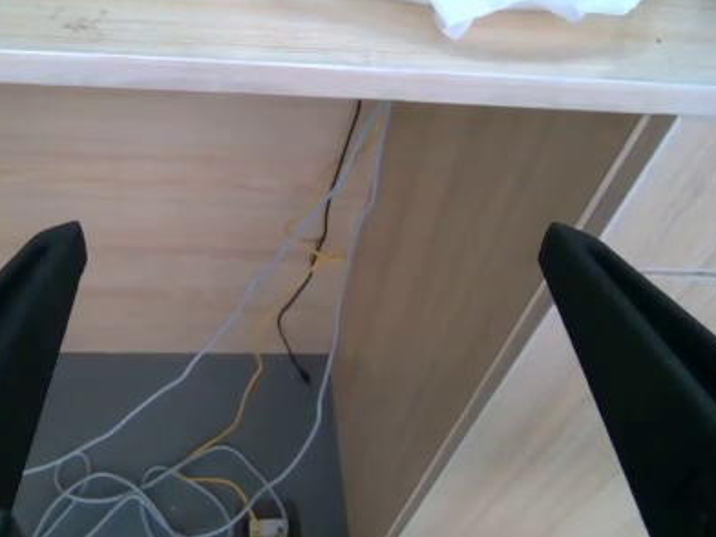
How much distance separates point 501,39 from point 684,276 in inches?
9.16

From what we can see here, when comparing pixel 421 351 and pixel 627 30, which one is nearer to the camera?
pixel 627 30

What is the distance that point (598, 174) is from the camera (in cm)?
43.0

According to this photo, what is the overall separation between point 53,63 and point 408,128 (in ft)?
1.964

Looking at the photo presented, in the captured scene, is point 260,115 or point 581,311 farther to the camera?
point 260,115

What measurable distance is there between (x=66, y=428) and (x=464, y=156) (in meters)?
0.927

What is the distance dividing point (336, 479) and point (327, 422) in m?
0.113

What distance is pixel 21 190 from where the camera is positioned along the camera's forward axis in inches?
36.79

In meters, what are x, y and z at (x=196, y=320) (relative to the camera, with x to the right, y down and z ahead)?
(-0.327, 0.105, 1.215)

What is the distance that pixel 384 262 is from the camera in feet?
3.034

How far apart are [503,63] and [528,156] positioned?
202 mm

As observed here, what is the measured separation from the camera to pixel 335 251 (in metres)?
1.116

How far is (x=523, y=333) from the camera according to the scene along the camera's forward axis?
0.521 metres

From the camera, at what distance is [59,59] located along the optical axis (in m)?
0.269

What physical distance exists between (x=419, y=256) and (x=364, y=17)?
452 millimetres

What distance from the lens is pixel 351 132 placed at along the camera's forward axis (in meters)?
0.933

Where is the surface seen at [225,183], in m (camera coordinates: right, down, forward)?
(-0.215, -0.138, 0.977)

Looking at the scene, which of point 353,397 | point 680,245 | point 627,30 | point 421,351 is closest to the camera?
point 627,30

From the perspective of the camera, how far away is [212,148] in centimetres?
92.7

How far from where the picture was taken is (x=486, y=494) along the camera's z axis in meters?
0.755

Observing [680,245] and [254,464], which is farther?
[254,464]

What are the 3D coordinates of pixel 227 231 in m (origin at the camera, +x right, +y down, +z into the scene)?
(-0.228, -0.065, 1.052)

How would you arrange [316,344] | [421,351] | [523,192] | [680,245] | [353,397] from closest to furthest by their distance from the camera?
[680,245] < [523,192] < [421,351] < [353,397] < [316,344]
